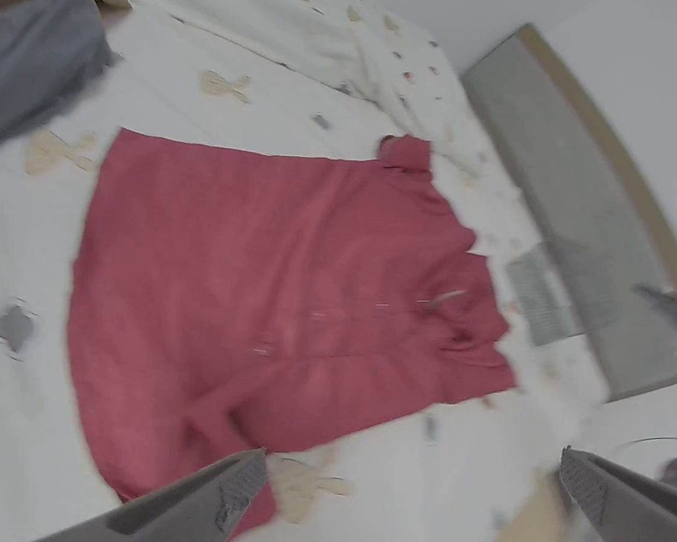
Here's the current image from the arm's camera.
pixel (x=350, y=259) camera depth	40.6 centimetres
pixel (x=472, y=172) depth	81.2 centimetres
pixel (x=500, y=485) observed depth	37.3 centimetres
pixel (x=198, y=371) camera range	25.6 centimetres
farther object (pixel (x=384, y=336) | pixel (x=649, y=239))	pixel (x=649, y=239)
